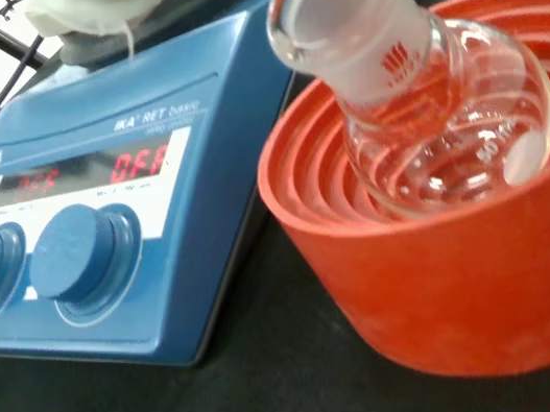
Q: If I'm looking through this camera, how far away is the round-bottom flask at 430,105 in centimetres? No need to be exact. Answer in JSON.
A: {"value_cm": 14}
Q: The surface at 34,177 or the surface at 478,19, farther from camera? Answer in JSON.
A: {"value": "surface at 34,177"}
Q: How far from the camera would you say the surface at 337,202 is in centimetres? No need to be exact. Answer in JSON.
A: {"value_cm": 16}
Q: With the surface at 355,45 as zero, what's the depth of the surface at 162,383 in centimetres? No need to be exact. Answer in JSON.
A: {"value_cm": 7}
